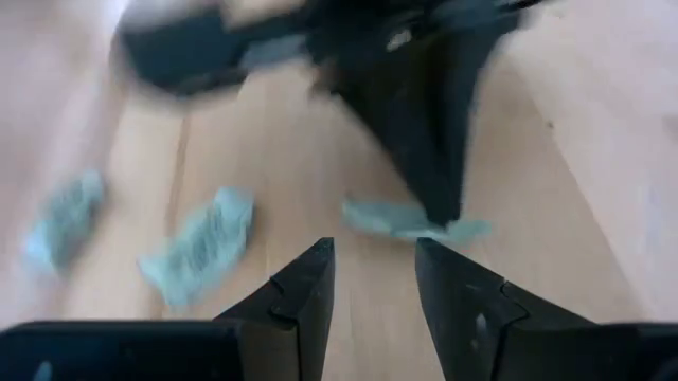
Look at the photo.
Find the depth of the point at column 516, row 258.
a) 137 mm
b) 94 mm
a
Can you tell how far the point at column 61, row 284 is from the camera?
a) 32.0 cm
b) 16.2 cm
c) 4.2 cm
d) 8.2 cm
b
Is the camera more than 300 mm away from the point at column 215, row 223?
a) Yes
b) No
b
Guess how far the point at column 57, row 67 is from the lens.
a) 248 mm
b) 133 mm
a
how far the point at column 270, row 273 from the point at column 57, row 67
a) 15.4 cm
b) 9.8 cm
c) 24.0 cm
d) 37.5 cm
c
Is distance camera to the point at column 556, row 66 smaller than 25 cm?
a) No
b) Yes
b
